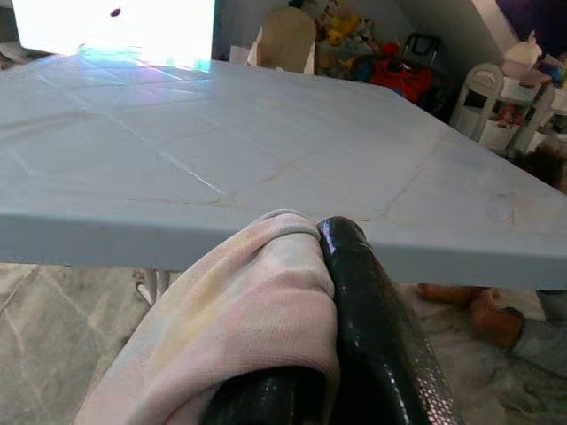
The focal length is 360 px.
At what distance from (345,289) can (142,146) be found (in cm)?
31.8

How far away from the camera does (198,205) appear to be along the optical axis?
10.43 inches

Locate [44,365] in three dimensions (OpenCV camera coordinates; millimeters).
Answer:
(-572, 376, 856)

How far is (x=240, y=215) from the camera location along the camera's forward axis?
0.866 ft

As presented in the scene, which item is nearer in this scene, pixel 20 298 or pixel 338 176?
pixel 338 176

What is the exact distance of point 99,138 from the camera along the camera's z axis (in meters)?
0.340

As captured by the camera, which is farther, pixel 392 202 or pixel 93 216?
pixel 392 202

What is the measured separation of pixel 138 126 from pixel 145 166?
107 millimetres

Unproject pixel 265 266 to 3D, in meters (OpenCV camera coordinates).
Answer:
(-0.004, 0.012, 0.074)

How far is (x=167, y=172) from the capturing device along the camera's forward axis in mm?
304

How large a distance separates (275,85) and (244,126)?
11.97 inches

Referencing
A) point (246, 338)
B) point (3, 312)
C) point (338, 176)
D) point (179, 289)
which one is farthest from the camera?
point (3, 312)

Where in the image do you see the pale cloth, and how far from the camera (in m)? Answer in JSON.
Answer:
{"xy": [256, 328], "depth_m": 0.057}

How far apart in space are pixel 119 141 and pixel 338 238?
31.7cm

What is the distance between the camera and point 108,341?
937mm

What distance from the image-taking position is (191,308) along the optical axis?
0.079 m

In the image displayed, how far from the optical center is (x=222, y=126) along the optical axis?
1.414 ft

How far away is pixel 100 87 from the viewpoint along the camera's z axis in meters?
0.502
